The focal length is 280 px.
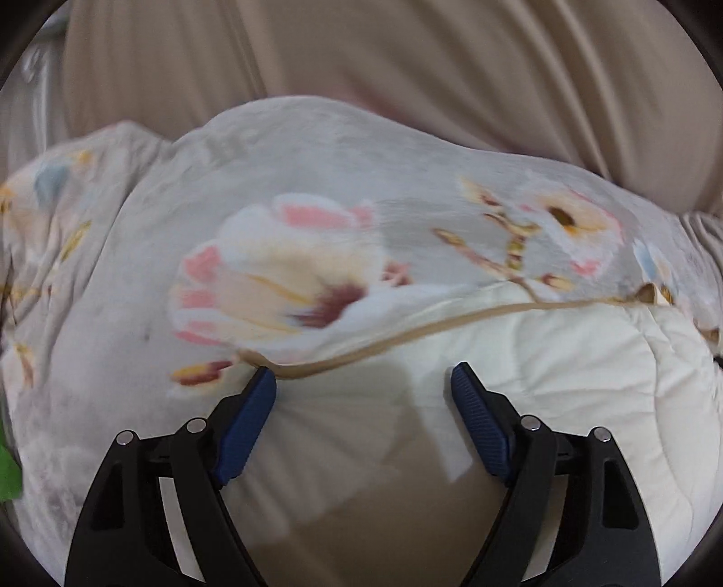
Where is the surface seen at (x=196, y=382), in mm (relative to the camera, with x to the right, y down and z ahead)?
(-104, 55, 150)

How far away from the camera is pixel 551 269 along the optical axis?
0.598 feet

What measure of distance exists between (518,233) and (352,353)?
0.575 ft

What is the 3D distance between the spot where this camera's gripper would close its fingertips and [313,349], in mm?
33

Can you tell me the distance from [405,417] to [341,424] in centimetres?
3.2

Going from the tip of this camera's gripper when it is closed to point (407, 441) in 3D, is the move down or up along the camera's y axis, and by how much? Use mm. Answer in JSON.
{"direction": "down", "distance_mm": 37}

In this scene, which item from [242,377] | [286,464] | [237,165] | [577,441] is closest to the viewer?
[577,441]

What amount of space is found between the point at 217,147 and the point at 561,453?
15.16 inches

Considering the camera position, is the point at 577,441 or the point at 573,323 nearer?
the point at 577,441

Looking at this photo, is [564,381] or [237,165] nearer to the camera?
[564,381]

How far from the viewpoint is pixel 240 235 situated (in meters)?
0.216

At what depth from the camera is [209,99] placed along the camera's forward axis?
265mm

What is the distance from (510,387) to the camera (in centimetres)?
14.0

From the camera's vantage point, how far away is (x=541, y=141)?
286 mm

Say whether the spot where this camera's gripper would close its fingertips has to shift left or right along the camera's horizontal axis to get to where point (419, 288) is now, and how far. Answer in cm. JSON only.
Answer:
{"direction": "right", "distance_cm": 3.8}

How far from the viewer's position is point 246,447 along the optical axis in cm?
8.2

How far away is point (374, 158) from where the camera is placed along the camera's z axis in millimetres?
281

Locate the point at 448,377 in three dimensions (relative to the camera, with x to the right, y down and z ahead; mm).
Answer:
(49, 45, 143)

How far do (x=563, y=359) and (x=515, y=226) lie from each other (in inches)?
4.86

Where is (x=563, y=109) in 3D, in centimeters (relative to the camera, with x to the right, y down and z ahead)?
(27.3, -25.0, 23.2)

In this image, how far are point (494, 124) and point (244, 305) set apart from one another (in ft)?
1.206

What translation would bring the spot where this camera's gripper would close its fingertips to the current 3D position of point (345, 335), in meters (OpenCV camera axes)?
(-0.007, -0.012, 0.025)

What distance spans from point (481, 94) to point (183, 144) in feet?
1.292

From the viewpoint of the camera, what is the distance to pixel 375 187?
0.260m

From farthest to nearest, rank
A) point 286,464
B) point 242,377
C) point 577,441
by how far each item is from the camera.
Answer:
point 242,377
point 286,464
point 577,441

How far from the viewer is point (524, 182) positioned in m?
0.270

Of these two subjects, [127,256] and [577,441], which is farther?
[127,256]
